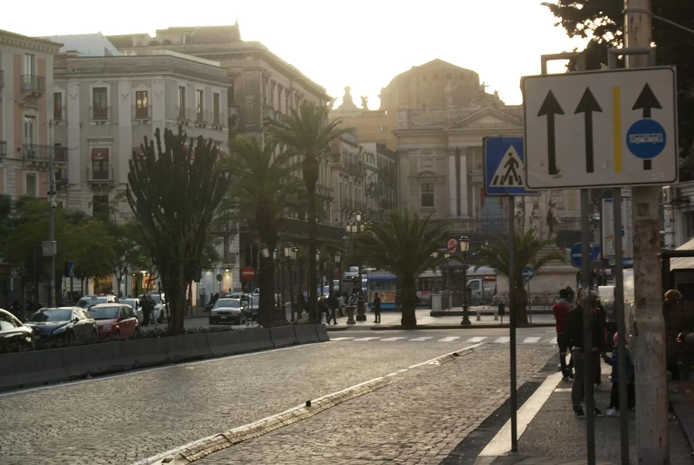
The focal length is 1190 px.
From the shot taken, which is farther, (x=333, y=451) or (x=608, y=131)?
(x=333, y=451)

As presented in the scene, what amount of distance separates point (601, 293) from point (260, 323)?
17434 millimetres

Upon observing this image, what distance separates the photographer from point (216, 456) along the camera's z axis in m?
11.3

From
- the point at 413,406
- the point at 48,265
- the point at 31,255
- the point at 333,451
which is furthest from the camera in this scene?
the point at 48,265

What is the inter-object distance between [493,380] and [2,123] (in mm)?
49429

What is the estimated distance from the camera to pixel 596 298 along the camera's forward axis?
56.2 ft

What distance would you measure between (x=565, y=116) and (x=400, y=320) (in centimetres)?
5248

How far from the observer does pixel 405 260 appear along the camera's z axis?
5322cm

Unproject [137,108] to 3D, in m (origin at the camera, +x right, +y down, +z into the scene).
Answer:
(-14.06, -8.33, 79.88)

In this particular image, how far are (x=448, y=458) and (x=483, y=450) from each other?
452 millimetres

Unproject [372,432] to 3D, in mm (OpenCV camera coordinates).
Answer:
(283, 2234, 13320)

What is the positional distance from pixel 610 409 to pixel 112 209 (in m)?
60.6

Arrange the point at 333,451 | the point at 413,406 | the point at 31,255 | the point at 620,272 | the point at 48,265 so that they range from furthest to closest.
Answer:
1. the point at 48,265
2. the point at 31,255
3. the point at 413,406
4. the point at 333,451
5. the point at 620,272

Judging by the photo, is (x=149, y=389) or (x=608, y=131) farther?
(x=149, y=389)

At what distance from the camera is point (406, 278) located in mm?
53438

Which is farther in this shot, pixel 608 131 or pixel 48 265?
pixel 48 265

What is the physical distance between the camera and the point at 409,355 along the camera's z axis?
2919 centimetres

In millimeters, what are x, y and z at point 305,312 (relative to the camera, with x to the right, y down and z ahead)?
(-2481, 4777, 70875)

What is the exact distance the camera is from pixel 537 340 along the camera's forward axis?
3666 cm

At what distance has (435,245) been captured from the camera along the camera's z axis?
54.0 m

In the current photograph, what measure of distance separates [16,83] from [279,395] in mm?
52356

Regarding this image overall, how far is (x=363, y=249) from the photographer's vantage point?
54.0m

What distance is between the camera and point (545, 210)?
71750 millimetres
